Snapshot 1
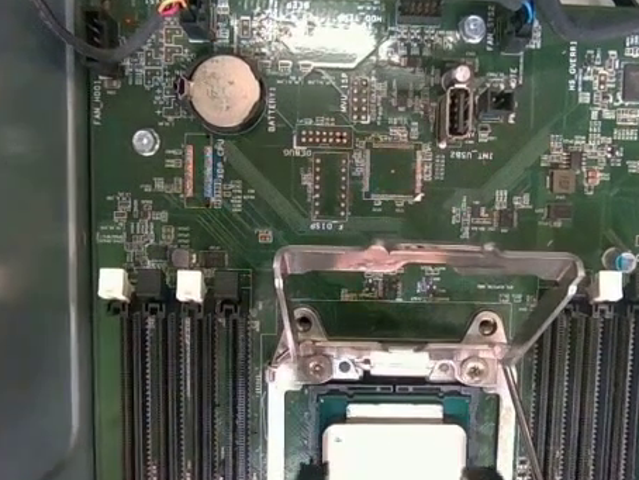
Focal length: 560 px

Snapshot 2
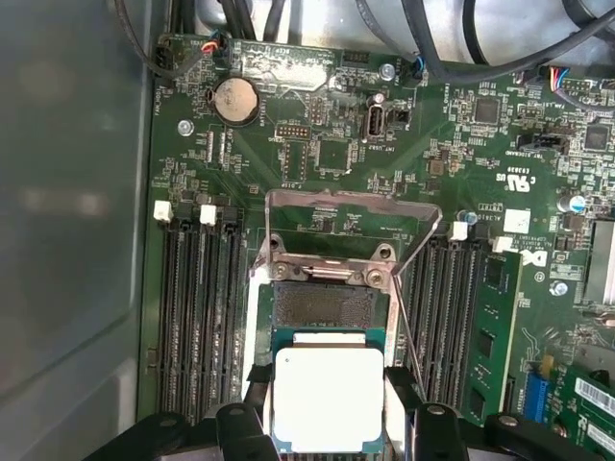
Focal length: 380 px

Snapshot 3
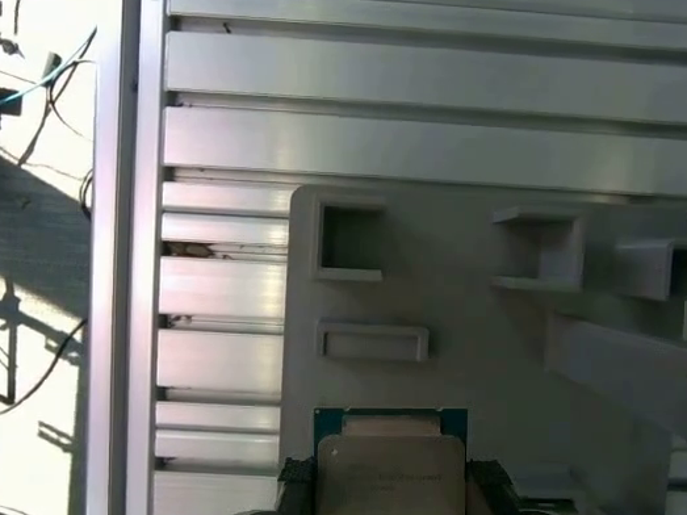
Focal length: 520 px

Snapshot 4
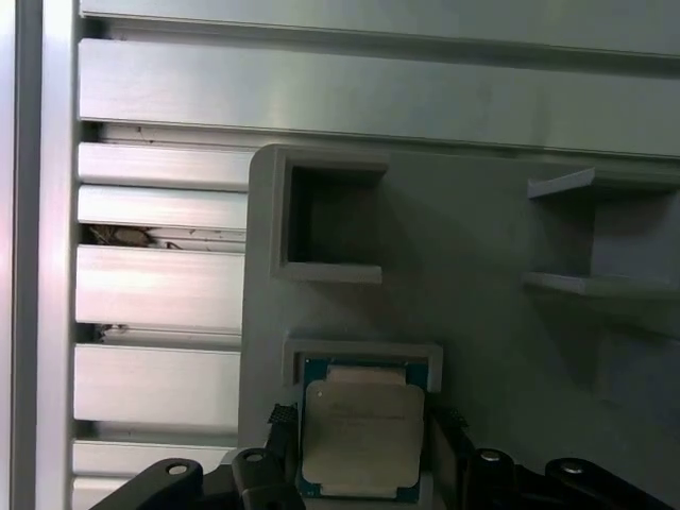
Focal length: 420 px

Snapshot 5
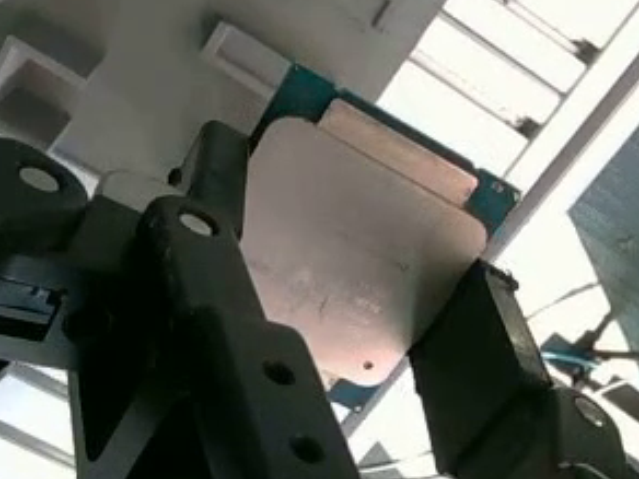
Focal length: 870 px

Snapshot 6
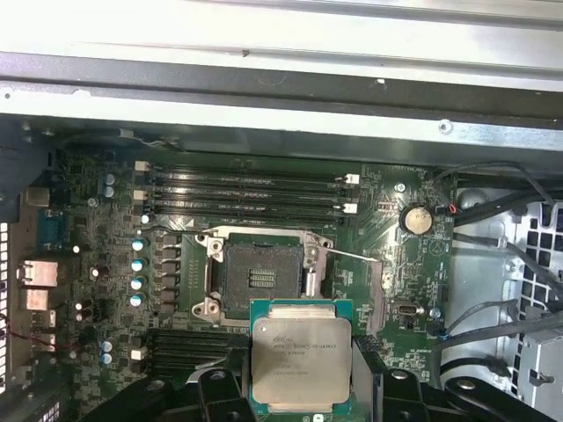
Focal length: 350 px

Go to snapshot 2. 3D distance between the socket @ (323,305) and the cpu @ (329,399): 5.3 cm
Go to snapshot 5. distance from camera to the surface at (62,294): 10.1 cm
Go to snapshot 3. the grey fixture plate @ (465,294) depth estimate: 27.5 cm
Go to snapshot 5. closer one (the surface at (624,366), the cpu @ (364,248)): The cpu @ (364,248)
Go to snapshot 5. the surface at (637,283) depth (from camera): 137.3 cm
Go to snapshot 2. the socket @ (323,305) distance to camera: 18.7 cm
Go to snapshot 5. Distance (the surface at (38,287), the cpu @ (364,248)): 6.1 cm
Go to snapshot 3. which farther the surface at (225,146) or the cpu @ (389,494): The surface at (225,146)
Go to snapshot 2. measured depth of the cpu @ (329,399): 14.2 cm
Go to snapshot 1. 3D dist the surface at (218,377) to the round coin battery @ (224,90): 8.4 cm
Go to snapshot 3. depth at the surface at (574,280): 23.6 cm
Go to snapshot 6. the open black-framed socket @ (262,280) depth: 26.3 cm
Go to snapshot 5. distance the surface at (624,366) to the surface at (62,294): 140.8 cm
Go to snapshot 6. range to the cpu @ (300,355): 14.6 cm
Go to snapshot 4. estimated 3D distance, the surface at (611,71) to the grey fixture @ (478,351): 12.5 cm
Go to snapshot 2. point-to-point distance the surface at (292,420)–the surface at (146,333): 9.2 cm
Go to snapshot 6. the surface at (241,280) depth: 26.2 cm
